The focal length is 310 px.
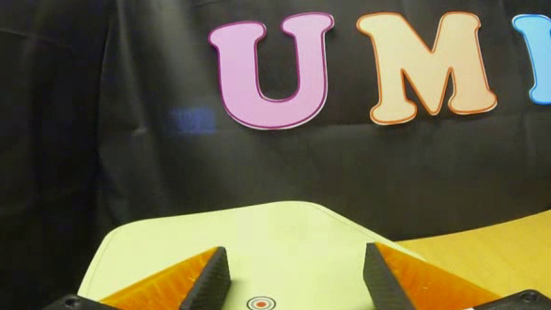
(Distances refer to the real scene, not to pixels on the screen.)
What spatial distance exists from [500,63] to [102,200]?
109.0 cm

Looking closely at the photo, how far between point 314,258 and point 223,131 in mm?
543

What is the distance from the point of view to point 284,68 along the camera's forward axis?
63.2 cm

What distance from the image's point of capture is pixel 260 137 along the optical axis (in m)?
0.674

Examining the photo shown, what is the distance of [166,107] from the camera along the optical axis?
27.54 inches

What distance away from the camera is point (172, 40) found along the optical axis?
0.668 m

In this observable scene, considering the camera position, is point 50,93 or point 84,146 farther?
point 84,146

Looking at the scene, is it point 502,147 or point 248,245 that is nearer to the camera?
point 248,245

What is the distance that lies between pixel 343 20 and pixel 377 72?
0.159 meters

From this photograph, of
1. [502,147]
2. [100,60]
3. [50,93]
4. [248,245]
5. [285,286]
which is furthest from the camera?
[100,60]

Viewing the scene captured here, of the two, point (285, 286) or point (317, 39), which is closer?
point (285, 286)

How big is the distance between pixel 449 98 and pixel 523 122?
232 mm

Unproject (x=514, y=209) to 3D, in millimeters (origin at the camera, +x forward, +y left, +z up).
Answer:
(590, -622, -192)

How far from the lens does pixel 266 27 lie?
0.619 meters

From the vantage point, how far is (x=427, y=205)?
0.640 m

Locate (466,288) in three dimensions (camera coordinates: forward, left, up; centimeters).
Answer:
(9.1, -7.4, -6.6)

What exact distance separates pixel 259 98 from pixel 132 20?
44.6 centimetres

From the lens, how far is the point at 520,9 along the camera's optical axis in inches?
19.52

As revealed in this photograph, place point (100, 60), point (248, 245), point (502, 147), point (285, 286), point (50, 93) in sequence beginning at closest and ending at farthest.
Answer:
point (285, 286), point (248, 245), point (50, 93), point (502, 147), point (100, 60)

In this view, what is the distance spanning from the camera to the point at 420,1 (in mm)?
563

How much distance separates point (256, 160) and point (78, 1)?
2.065 ft

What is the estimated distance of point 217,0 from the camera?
0.630 meters

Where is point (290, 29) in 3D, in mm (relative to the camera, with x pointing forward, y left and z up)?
(606, -31, 315)
